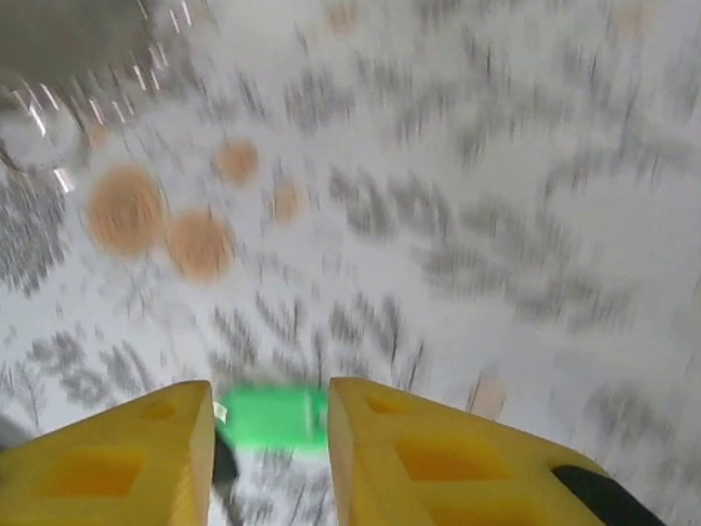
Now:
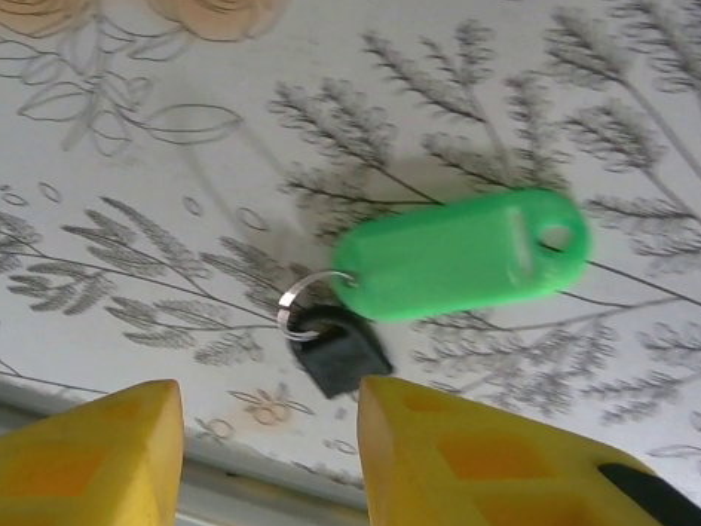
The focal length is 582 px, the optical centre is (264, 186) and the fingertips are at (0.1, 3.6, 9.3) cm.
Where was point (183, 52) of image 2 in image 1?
[178, 283]
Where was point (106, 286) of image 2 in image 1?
[109, 392]
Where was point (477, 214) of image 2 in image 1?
[289, 396]
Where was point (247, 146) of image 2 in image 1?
[195, 334]
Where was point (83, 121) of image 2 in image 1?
[126, 301]
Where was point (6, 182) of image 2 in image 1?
[79, 322]
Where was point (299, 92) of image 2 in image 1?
[223, 313]
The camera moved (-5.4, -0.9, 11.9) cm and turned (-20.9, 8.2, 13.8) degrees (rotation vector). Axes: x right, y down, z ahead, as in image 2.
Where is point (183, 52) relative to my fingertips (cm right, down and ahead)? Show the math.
In image 1: (178, 283)
Lens distortion: small
Without the rotation = (178, 283) rotated by (20.9, -8.2, -13.8) degrees = (91, 99)
Shift in x = 91 - 183 = -92 px
Pixels from centre = 91 - 264 = -173 px
Depth = (focal length × move right - pixels from centre × move ahead) / shift = (582 × (-5.4) - (-173) × 11.9) / (-92) = (-3142.8 - (-2058.7)) / (-92) = -1084.1 / (-92) = 11.8 cm
Right of the camera = (x - centre x) × depth / focal length = (183 - 264) × 11.8 / 582 = -1.6 cm
Down from the camera = (y - centre y) × depth / focal length = (52 - 186) × 11.8 / 582 = -2.7 cm
From the fingertips = (right, down, depth) - fingertips = (-1.6, -2.7, 11.8) - (0.1, 3.6, 9.3) = (-1.7, -6.3, 2.5) cm
Between the fingers? no
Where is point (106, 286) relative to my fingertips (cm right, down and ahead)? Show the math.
In image 1: (109, 392)
Lens distortion: small
Without the rotation = (109, 392) rotated by (20.9, -8.2, -13.8) degrees = (58, 217)
Shift in y = 217 - 286 = -69 px
Pixels from centre = 217 - 186 = 31 px
Depth = (focal length × move down - pixels from centre × move ahead) / shift = (582 × (-0.9) - 31 × 11.9) / (-69) = (-523.8 - 368.9) / (-69) = -892.7 / (-69) = 12.9 cm
Right of the camera = (x - centre x) × depth / focal length = (106 - 264) × 12.9 / 582 = -3.5 cm
Down from the camera = (y - centre y) × depth / focal length = (286 - 186) × 12.9 / 582 = 2.2 cm
From the fingertips = (right, down, depth) - fingertips = (-3.5, 2.2, 12.9) - (0.1, 3.6, 9.3) = (-3.6, -1.4, 3.6) cm
Between the fingers? no
